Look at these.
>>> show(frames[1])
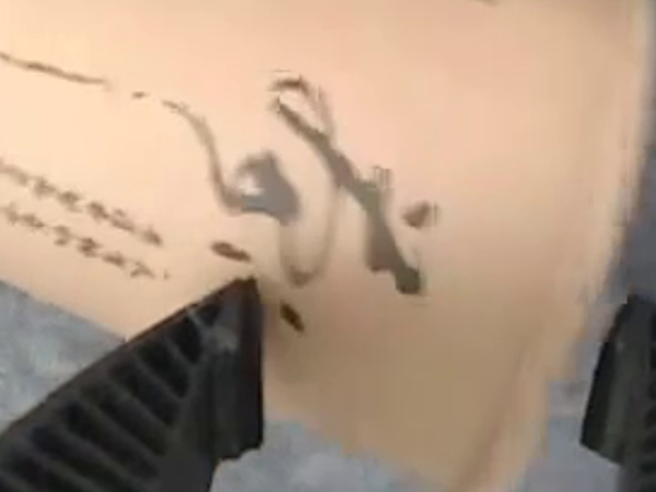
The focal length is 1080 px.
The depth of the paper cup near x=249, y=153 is 4.9 in.
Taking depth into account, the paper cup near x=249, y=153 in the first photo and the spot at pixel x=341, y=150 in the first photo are 0.4 in apart.
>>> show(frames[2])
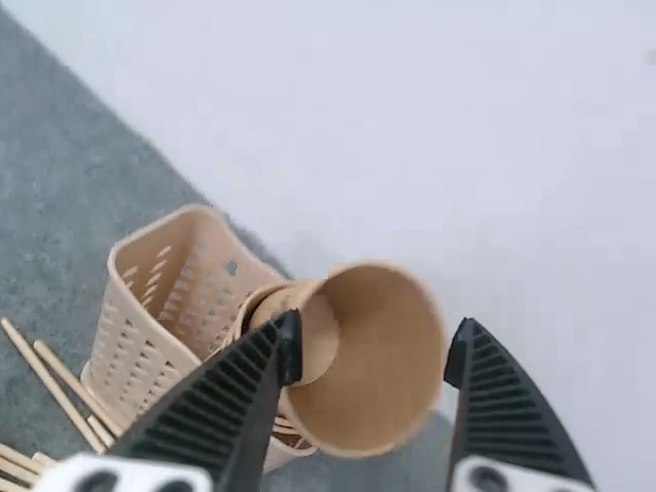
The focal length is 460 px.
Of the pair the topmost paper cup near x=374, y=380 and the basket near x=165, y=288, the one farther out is the basket.
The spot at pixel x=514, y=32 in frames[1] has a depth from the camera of 4.8 in.
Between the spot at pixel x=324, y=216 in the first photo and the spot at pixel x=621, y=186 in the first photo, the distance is 1.3 in.
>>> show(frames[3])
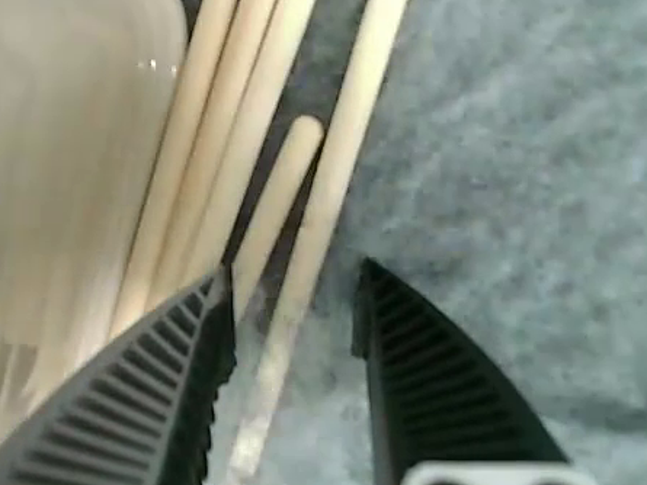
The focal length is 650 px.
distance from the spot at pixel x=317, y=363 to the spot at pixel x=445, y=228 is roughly 1.4 in
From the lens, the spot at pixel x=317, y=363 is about 4.7 in away.
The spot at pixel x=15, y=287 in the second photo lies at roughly 13.9 in from the camera.
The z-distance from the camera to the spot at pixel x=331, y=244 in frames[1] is 4.9 in.
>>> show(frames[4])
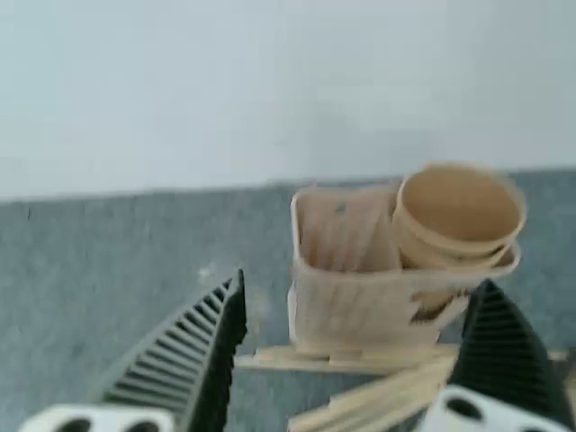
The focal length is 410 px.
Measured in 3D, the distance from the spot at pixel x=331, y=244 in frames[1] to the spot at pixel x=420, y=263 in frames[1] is 0.4 in.
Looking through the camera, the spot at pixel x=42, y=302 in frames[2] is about 14.0 in away.
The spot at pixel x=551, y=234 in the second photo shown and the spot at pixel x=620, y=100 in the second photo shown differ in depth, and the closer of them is the spot at pixel x=620, y=100 in the second photo shown.
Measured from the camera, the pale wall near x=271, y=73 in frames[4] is 15.7 in away.
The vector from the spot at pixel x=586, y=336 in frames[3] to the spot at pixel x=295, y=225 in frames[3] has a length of 2.1 in.
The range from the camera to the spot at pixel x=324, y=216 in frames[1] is 4.9 in.
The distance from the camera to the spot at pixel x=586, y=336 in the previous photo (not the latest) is 4.4 in.
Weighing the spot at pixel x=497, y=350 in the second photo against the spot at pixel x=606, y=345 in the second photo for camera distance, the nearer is the spot at pixel x=497, y=350 in the second photo.
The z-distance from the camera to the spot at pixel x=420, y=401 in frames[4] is 12.9 in.
